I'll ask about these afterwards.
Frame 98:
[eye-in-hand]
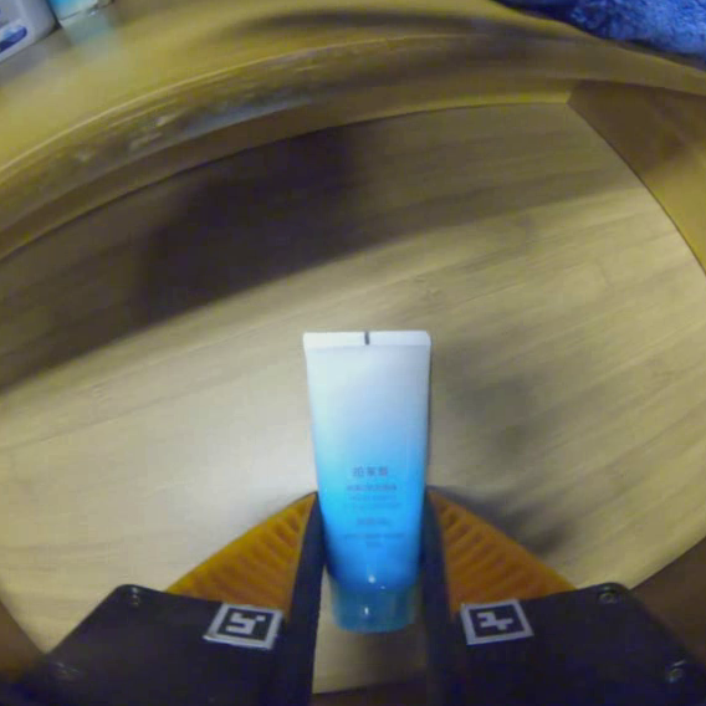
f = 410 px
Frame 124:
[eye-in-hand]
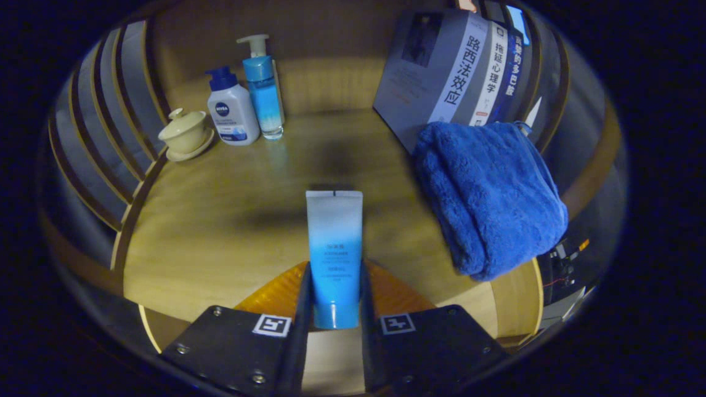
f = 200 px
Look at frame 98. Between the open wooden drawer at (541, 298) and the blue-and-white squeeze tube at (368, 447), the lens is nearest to the blue-and-white squeeze tube.
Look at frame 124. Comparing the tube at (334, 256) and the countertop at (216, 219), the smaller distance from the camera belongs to the tube.
